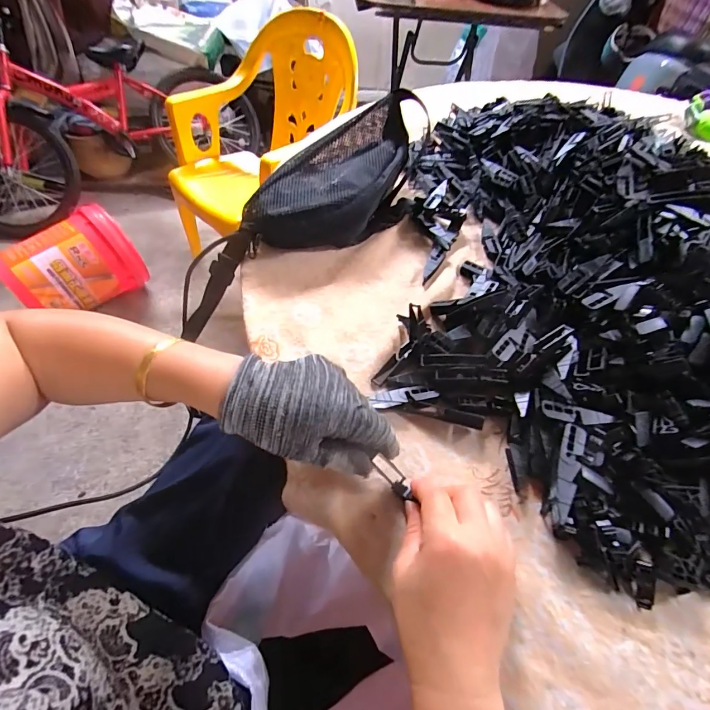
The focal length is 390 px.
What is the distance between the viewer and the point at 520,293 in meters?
0.378

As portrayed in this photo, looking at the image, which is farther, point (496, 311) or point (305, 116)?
point (305, 116)

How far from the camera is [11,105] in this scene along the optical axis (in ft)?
4.485

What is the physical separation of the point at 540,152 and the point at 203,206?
975mm

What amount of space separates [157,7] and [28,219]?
0.973 meters

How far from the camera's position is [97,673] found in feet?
0.815

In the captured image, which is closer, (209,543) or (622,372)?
(622,372)

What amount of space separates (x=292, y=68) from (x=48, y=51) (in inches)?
38.40

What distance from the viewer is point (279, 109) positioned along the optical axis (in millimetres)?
1343

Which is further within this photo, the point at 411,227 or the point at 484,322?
the point at 411,227

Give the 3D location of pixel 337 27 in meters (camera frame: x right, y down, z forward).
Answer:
(-0.048, -0.917, 1.088)

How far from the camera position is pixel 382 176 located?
46.2cm

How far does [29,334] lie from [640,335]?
489 mm

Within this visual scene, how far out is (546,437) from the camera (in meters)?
0.312

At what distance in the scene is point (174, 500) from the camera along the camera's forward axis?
39.6cm

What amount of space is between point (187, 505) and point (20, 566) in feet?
0.501

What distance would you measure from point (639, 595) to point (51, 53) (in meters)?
2.180

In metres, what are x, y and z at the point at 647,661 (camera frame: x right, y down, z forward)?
(0.188, 0.198, 0.250)

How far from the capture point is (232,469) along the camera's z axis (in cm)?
39.5

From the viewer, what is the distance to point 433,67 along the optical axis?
6.848 feet

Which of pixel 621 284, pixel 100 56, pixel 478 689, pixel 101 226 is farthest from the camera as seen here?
pixel 100 56

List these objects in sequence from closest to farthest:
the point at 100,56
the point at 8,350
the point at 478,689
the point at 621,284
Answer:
the point at 478,689 → the point at 8,350 → the point at 621,284 → the point at 100,56

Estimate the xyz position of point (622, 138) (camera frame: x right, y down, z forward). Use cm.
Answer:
(32.9, -26.6, 47.7)
